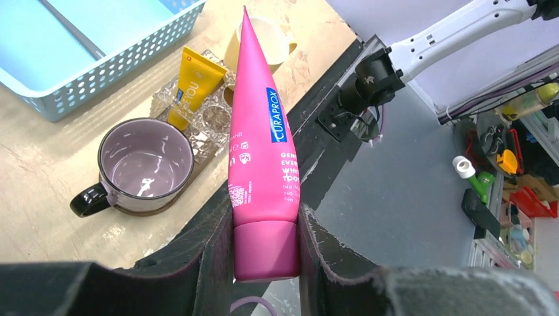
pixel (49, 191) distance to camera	13.0 inches
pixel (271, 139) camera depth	5.3 inches
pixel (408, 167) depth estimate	26.1 inches
